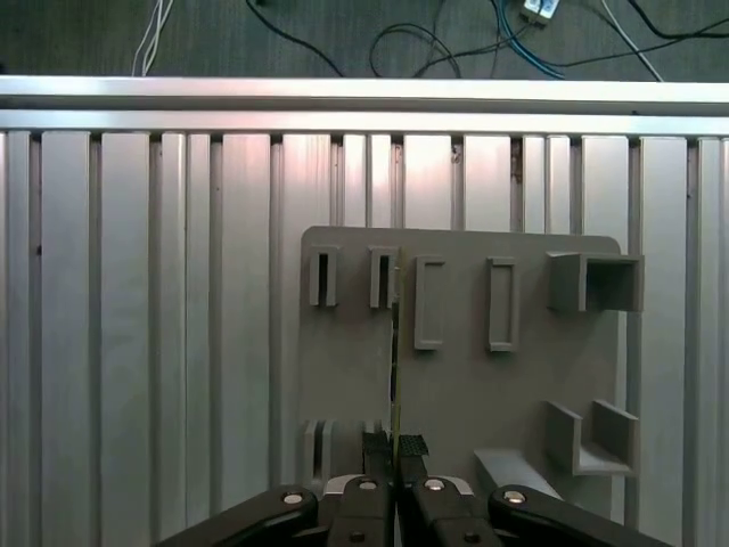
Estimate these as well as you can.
What distance separates point column 424, row 280 from the camera? Answer in inches.
The depth is 11.0 inches.

Of point column 317, row 26 and point column 531, row 367, which has the smaller depth?
Point column 531, row 367, it seems.

What's the distance to point column 309, row 294 from the camera position? Answer in inches.
Estimated at 11.3 inches.

please estimate depth for point column 160, row 115
Answer in inches.
11.6 inches from the camera.

Tell me how far into the scene point column 340, row 43 sits, measured from the camera. Answer in inches.
44.5 inches from the camera.

